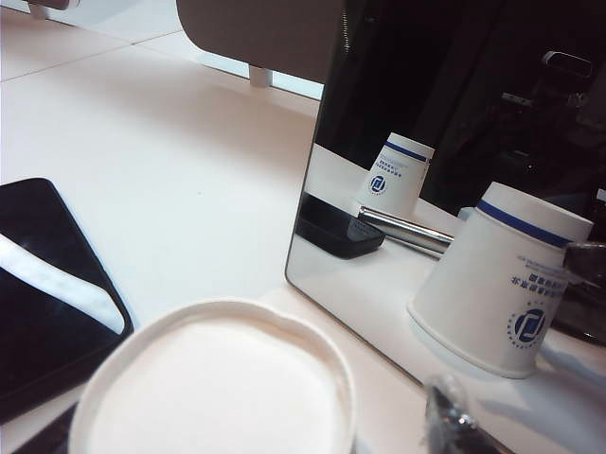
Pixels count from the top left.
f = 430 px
The black phone near (346, 236) — how long is it? Report lengths in centimeters. Digits only. 4.1
